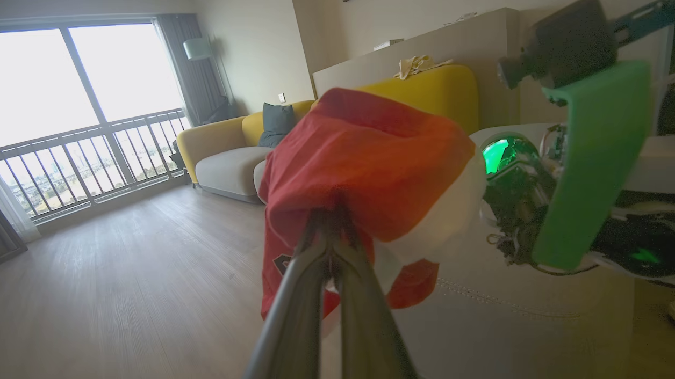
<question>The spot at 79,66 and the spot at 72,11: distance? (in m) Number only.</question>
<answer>0.51</answer>
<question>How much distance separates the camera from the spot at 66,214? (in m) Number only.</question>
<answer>2.41</answer>
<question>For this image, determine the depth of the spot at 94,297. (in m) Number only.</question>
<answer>1.19</answer>
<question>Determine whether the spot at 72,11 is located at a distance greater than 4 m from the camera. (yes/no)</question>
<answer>No.</answer>
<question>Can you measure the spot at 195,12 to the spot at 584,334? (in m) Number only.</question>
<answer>3.89</answer>
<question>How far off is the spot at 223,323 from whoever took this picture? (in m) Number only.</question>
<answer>0.89</answer>
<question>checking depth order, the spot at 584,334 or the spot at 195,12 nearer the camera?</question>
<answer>spot at 584,334</answer>
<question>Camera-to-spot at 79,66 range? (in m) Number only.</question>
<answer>2.42</answer>
